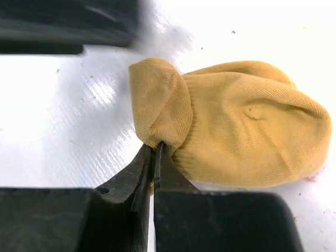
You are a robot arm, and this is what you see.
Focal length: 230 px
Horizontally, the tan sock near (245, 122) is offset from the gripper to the right.
